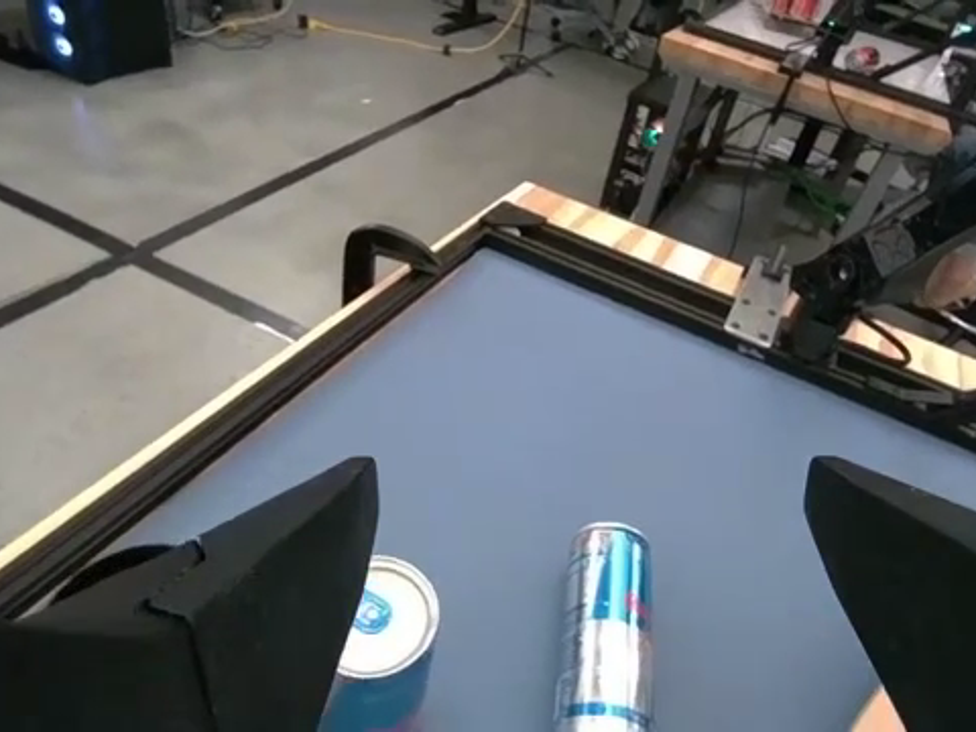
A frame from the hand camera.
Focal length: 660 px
how far is the can seen at column 604, row 680 in front of gripper along the direction its pointing
17.0 cm
To point the jaws dead-on at the can seen at column 604, row 680, how much should they move horizontally and vertically in the tool frame?
Right by 2.7 cm, down by 21.2 cm
